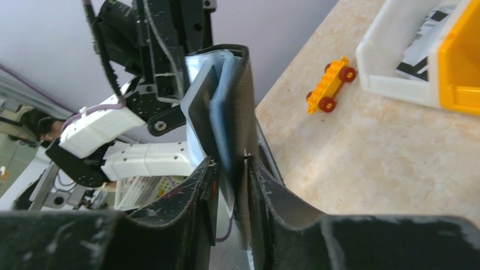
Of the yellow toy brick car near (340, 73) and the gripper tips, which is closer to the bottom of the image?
the gripper tips
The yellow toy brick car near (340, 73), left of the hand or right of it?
right
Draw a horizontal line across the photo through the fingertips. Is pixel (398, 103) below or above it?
above
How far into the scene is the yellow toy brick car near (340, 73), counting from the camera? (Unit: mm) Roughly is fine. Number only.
472
